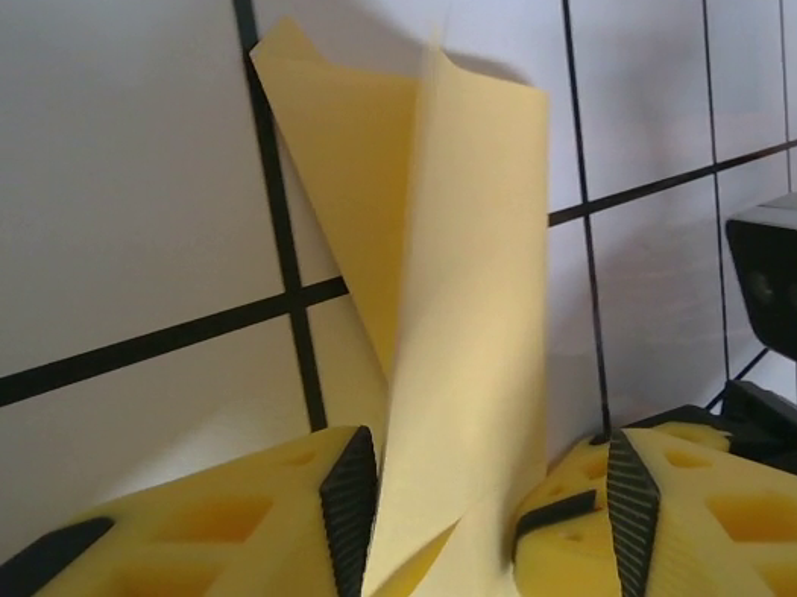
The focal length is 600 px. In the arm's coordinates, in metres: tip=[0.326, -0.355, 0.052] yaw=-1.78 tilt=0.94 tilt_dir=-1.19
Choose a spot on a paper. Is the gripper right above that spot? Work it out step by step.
Paper: at (422, 175)
Where the gripper would land: (395, 424)
Gap right in the image ~ 0.005 m
Gap up in the image ~ 0.045 m
Image right, in the arm's axes = (cos(yaw), sin(yaw)) = (cos(-1.78), sin(-1.78)) = (-0.208, -0.978)
Image up, in the arm's axes = (-sin(yaw), cos(yaw)) = (0.978, -0.208)
Move = gap right * image right + gap up * image up = 0.005 * (-0.208, -0.978) + 0.045 * (0.978, -0.208) = (0.043, -0.014) m
New position = tip + move = (0.326, -0.355) + (0.043, -0.014) = (0.369, -0.369) m
Length of the move = sqrt(0.043**2 + (-0.014)**2) = 0.045 m
Lined up (within 0.02 m)? 0.045 >= 0.02, so no
